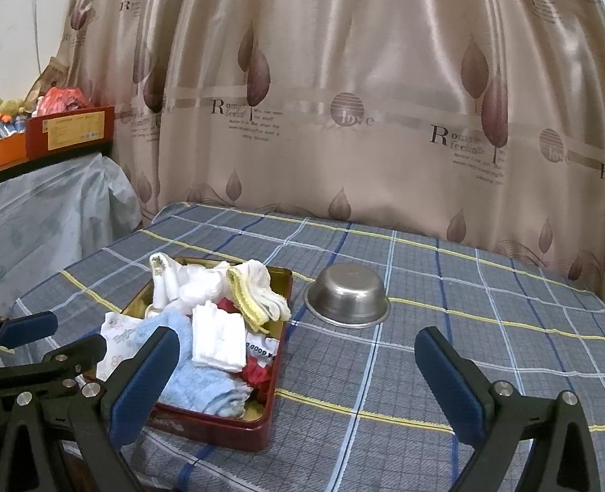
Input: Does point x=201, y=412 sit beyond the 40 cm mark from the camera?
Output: No.
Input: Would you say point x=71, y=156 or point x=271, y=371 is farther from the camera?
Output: Point x=71, y=156.
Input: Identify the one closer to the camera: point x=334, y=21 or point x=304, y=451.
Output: Point x=304, y=451.
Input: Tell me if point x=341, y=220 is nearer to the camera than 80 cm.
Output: Yes.
